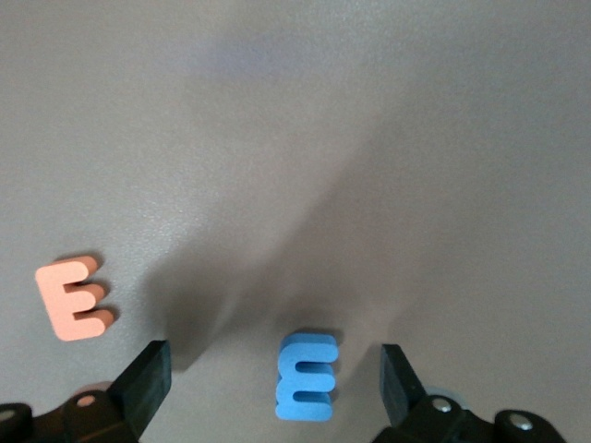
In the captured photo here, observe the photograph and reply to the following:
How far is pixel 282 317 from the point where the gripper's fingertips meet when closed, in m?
0.03

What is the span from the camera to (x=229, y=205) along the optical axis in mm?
137

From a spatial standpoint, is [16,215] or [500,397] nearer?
[16,215]

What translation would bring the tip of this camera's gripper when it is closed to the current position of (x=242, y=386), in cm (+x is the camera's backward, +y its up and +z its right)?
(1.0, -0.8, -1.4)

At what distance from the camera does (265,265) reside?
0.14 meters

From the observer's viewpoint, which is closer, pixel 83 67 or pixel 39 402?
pixel 83 67

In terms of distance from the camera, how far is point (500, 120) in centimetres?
13.2

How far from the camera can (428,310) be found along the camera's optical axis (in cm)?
14.8

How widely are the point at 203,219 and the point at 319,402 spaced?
8.9cm

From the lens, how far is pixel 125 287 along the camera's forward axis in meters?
0.14

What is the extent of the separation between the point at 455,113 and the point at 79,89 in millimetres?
137

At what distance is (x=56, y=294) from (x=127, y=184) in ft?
0.17

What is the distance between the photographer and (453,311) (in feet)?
0.49

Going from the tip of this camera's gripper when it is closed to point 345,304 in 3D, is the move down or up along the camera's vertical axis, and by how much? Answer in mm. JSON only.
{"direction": "up", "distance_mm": 30}

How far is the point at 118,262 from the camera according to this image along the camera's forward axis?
0.14 m

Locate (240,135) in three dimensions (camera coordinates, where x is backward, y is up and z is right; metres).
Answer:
(-0.132, 0.033, -0.021)

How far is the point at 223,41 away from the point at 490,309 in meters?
0.15

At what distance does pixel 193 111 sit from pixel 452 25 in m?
0.10

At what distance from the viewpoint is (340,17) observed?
124 mm

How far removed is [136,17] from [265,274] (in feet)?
0.34

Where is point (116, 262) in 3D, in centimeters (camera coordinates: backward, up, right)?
(-14.2, -1.5, -7.2)

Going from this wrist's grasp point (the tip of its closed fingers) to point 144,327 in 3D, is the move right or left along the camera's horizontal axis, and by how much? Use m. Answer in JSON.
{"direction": "left", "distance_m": 0.054}

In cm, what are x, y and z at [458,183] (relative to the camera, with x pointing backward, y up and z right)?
(-13.7, 1.6, 6.1)

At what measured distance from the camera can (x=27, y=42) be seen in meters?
0.12

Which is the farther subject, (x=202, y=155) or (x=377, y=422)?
(x=377, y=422)
